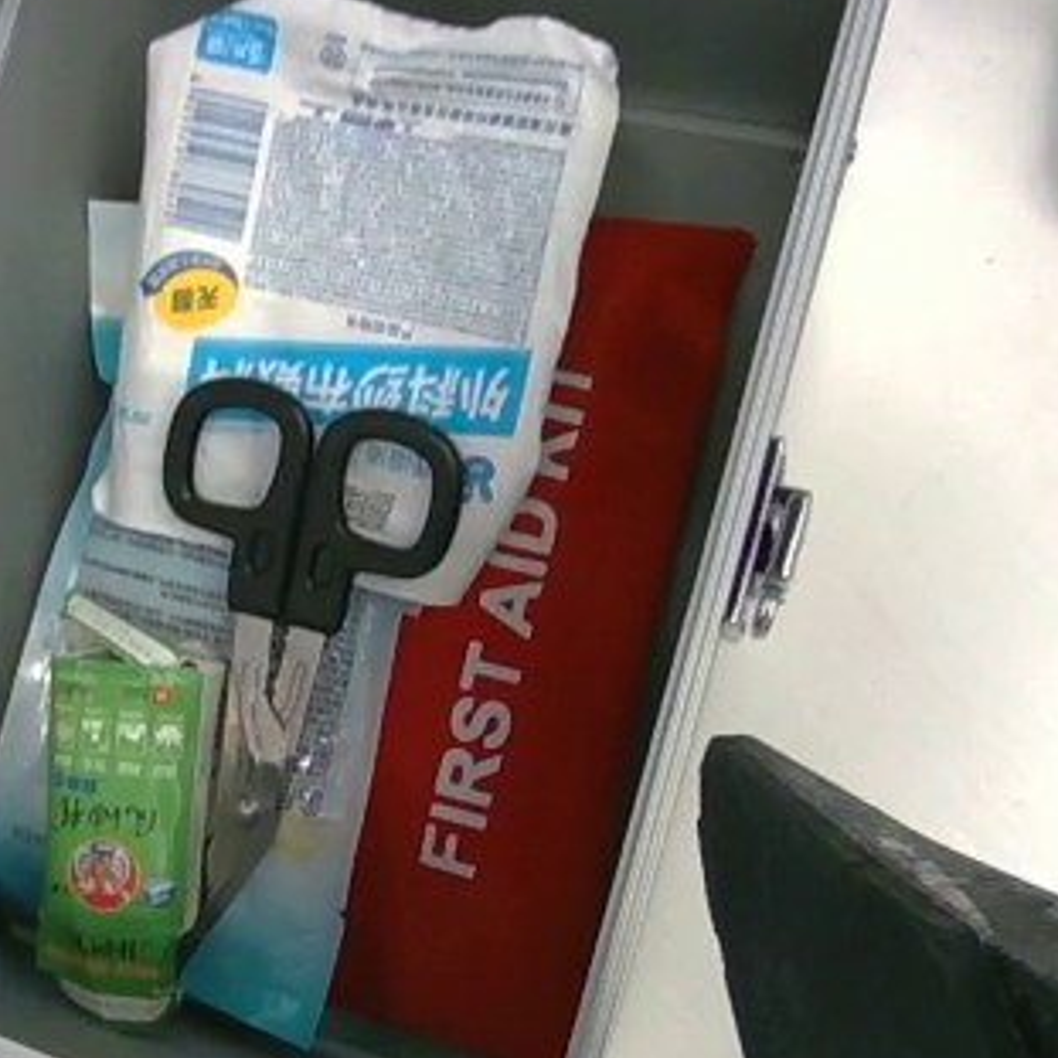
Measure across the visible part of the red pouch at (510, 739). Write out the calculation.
Physical span ≈ 18.3 cm
Opposite edges: (442, 1041), (627, 221)
Apparent span = sqrt((627 - 442)^2 + (1041 - 221)^2) = 841 px
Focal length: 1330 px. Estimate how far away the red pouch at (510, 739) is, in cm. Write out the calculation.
Distance from the camera = focal length * physical span / apparent span = 1330 * 18.3 / 841 = 28.9 cm
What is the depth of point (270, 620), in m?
0.276
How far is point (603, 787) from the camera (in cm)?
28.1
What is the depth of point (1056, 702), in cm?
28.9
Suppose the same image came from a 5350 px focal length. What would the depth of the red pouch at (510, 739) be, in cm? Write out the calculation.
Distance from the camera = focal length * physical span / apparent span = 5350 * 18.3 / 841 = 116.4 cm
